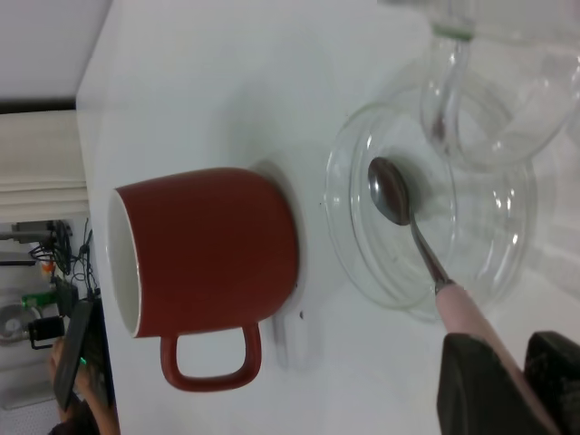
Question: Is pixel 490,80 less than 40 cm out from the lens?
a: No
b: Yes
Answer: b

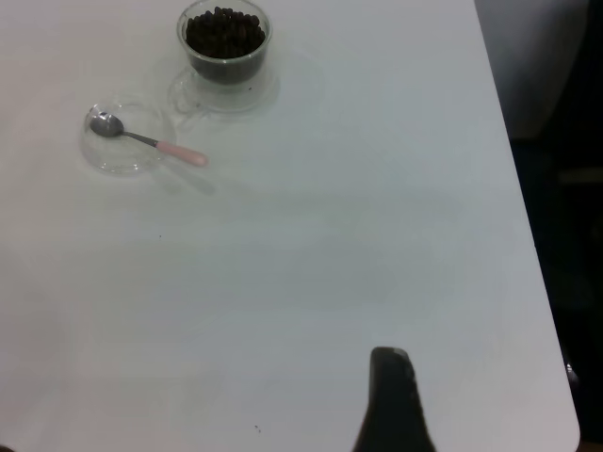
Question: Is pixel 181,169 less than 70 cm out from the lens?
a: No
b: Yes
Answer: b

